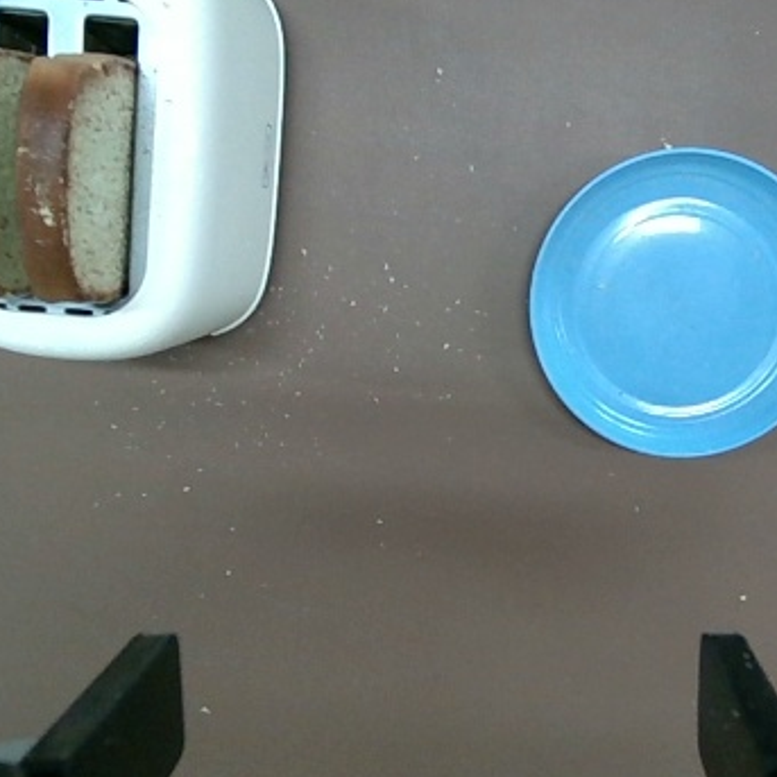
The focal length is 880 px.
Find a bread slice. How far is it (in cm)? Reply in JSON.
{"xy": [75, 107], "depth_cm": 33.8}
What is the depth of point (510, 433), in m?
0.589
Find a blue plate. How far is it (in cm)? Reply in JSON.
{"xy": [685, 277], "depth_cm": 57.4}
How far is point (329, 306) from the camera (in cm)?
57.6
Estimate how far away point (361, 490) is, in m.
0.591
